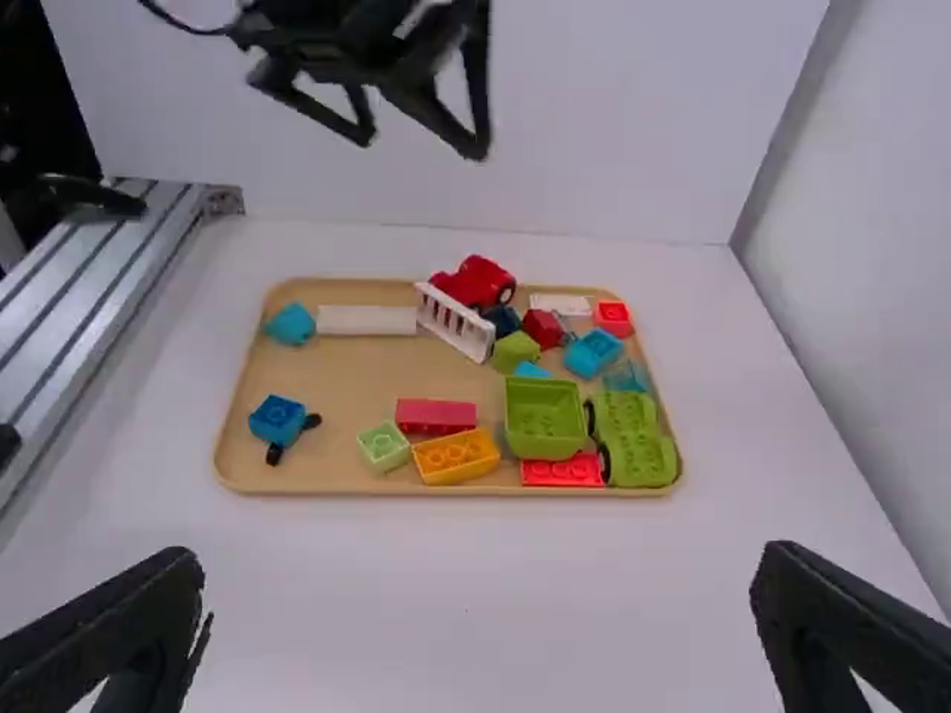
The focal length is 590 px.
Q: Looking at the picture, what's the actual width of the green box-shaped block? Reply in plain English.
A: Around 6.3 cm, I'd say.
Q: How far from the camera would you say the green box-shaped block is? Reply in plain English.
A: The camera is 48.8 cm from the green box-shaped block.
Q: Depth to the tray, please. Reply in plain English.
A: Close to 44.2 cm.
